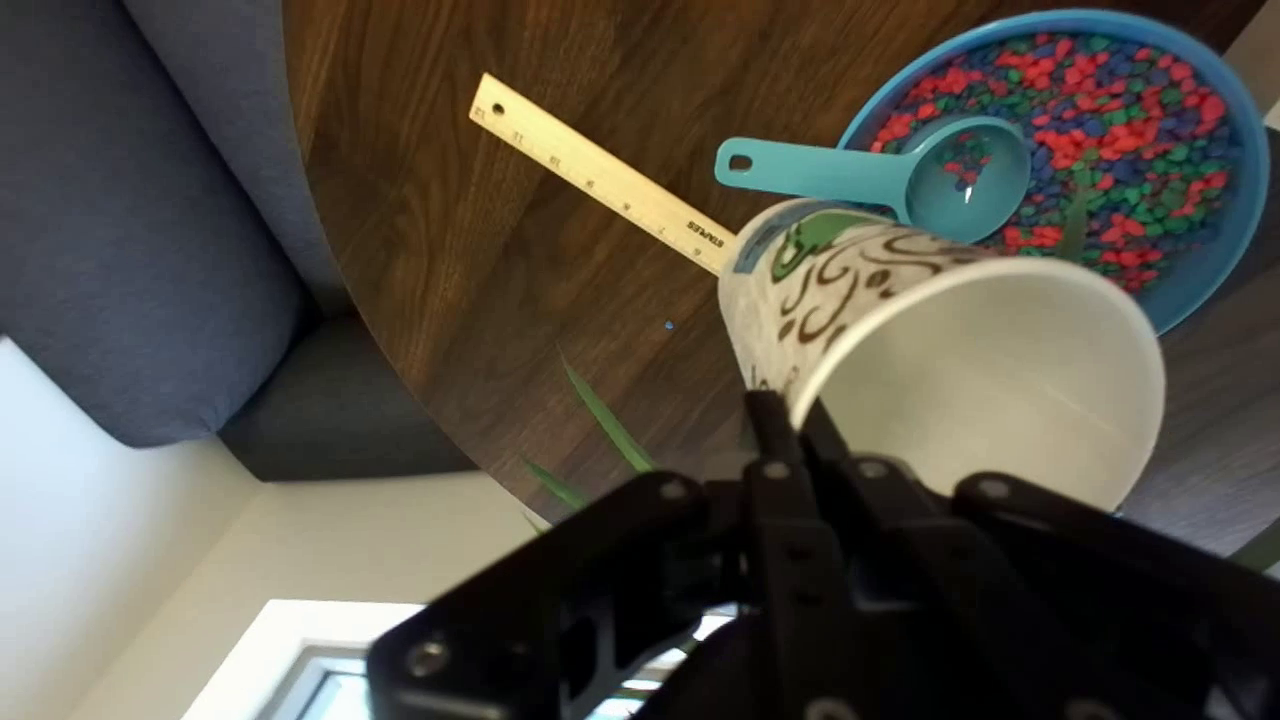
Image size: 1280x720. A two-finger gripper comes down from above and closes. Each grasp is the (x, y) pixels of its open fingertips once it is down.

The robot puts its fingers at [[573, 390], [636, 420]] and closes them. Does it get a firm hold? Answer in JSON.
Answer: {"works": false, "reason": "finger_hits_object"}

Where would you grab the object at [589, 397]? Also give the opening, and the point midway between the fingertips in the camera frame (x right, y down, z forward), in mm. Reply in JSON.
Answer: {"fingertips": [[588, 421], [643, 403]], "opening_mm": 54, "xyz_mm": [-22, 36, 549]}

